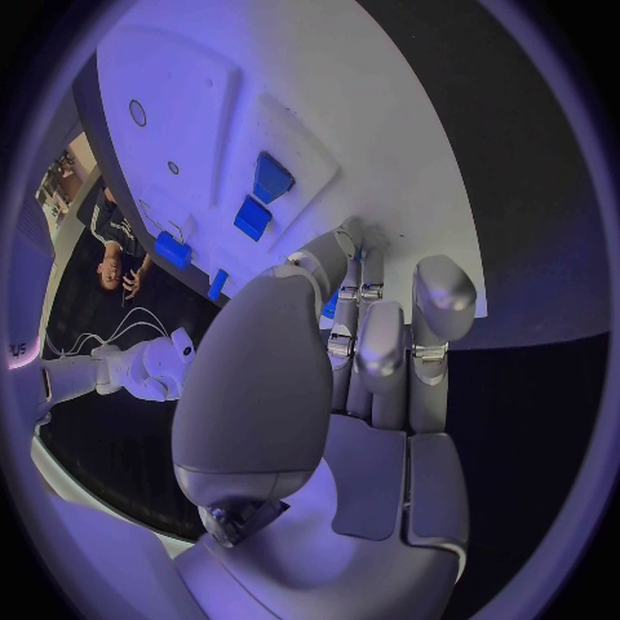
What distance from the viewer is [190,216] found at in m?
0.168

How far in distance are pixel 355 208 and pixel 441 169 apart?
5.4 centimetres

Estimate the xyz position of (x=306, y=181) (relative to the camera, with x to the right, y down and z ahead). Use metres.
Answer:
(-0.003, -0.058, 0.089)

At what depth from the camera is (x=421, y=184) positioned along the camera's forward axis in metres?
0.072

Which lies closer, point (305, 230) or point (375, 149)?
point (375, 149)

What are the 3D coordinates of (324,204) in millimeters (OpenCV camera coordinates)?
(9, -55, 107)

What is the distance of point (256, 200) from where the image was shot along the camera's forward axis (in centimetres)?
11.3

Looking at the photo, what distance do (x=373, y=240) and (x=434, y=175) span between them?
2.14 inches

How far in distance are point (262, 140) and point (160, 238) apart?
26.0 cm

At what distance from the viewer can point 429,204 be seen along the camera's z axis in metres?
0.078

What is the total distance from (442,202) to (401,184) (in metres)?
0.025

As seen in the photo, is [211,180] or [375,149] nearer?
[375,149]

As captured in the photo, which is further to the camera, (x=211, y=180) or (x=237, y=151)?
(x=211, y=180)

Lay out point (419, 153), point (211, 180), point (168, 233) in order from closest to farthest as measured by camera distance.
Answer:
point (419, 153) → point (211, 180) → point (168, 233)

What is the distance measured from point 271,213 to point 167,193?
0.449 feet

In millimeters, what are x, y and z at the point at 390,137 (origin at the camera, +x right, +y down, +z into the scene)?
(37, -65, 62)

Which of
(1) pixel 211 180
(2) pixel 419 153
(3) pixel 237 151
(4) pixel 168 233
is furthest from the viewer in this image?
(4) pixel 168 233

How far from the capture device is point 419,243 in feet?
0.328

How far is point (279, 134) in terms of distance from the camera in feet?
0.235

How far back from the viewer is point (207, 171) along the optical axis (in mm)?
104

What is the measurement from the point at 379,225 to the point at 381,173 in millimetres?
30

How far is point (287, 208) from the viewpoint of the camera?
4.35 inches

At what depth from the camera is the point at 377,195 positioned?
8.9 centimetres
